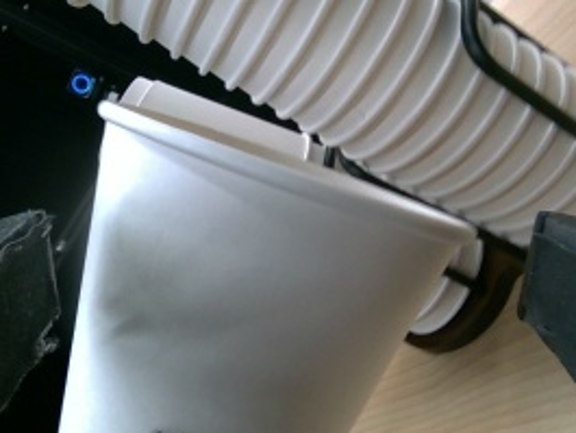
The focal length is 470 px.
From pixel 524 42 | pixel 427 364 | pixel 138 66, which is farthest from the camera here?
pixel 138 66

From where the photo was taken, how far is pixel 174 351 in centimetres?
8.8

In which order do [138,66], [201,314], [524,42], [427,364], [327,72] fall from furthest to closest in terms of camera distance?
[138,66]
[427,364]
[524,42]
[327,72]
[201,314]

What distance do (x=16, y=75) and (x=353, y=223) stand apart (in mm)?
1641

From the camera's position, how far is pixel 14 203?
1.197 meters

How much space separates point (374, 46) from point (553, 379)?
0.589ft

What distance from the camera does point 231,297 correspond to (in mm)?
83

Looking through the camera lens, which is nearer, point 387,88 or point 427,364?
point 387,88

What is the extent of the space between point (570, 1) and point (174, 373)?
401 mm

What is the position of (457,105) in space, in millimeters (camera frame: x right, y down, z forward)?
(69, -45, 198)

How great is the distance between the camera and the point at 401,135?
20.4 cm

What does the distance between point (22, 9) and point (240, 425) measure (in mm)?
1683

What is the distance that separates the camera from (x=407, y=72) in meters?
0.188

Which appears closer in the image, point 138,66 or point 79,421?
point 79,421

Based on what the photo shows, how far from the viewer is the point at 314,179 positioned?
7.5cm

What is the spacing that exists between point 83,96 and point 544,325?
1.560m

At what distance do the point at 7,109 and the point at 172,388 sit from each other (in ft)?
4.988

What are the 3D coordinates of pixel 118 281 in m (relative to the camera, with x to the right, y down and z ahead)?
(-0.033, 0.013, 0.090)

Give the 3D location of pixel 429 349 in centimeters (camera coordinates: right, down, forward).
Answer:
(9.0, 8.5, 31.7)

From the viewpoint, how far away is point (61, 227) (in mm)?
1201

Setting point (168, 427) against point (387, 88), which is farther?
point (387, 88)

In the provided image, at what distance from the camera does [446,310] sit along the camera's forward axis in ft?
0.975

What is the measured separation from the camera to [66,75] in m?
1.462
